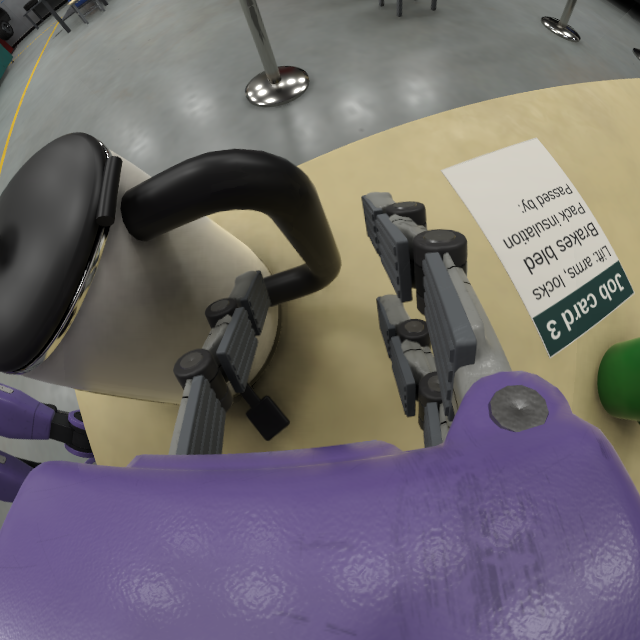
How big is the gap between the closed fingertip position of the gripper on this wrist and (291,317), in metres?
0.141

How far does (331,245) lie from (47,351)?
14.6 centimetres

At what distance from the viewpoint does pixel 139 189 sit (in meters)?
0.105

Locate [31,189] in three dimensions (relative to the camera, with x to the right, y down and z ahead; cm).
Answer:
(-12.8, -5.8, 9.7)

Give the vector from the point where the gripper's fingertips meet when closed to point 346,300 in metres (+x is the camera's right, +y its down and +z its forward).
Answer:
(0.024, -0.006, 0.134)

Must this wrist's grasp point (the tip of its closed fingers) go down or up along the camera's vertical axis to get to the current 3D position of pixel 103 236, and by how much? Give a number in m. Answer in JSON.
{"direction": "up", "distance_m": 0.019}

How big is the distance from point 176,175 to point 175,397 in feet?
0.501

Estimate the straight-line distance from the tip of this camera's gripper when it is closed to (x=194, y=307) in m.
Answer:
0.065

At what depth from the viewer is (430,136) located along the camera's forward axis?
301 mm

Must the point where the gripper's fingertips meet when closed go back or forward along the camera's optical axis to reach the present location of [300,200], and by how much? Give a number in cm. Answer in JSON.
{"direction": "back", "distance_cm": 2.5}

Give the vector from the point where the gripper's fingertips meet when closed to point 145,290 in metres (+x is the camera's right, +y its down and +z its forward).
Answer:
(-0.073, -0.002, -0.022)

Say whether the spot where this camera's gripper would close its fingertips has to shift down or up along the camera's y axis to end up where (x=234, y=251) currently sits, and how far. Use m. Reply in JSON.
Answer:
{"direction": "up", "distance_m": 0.035}

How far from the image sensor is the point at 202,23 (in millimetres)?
1587

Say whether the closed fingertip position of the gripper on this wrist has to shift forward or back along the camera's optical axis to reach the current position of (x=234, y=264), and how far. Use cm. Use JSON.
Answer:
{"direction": "forward", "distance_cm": 5.5}

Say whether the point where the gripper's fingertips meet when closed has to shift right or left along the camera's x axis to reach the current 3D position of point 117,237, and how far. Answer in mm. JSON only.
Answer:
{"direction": "left", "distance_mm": 76}

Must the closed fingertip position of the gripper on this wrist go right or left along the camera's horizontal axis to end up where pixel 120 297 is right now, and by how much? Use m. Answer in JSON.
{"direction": "left", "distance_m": 0.078}

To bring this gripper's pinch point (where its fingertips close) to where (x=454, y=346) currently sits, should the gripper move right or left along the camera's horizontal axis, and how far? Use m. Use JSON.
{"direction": "right", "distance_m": 0.022}

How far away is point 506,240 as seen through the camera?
0.269 meters

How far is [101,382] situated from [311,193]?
0.132 metres

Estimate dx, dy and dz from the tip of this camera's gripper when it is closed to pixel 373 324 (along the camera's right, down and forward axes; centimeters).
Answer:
(4.6, 1.5, 12.7)
